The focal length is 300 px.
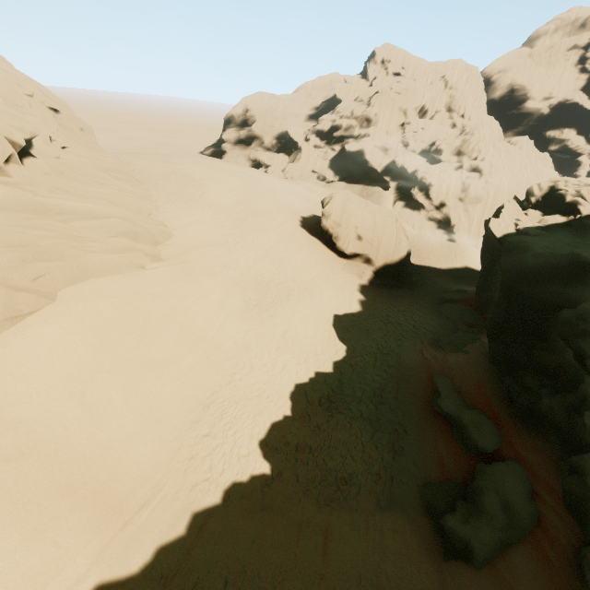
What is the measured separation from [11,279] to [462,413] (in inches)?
680

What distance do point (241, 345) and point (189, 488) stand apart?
6793 mm

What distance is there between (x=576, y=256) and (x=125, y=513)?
1763 centimetres

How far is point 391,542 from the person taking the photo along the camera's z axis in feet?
29.6

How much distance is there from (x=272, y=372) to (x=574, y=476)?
10722mm

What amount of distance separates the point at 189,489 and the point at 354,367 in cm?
977

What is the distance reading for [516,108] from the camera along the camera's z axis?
69812 millimetres

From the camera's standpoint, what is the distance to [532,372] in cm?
1204

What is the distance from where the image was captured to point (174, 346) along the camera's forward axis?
1291 cm

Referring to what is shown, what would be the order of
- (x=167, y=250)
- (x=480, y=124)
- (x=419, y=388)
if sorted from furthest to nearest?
(x=480, y=124) → (x=167, y=250) → (x=419, y=388)

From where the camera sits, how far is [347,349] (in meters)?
17.3

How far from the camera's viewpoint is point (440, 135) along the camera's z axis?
165 feet

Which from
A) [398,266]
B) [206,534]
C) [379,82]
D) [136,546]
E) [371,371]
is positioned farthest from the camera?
[379,82]

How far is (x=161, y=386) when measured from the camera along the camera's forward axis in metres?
11.4

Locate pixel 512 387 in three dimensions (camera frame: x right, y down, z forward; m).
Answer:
(9.18, 3.92, 12.48)

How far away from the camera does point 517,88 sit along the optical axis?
224 ft

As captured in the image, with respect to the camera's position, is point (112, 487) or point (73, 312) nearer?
point (112, 487)

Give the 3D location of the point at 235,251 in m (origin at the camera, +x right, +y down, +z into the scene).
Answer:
(-4.23, -3.11, 20.97)

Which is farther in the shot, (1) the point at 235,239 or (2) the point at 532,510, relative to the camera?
(1) the point at 235,239

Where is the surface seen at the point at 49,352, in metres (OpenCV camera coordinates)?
(-7.61, 1.78, 9.13)

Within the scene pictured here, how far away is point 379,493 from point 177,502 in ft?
22.7

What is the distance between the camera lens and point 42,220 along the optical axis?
11359 millimetres

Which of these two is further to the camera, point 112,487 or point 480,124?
point 480,124
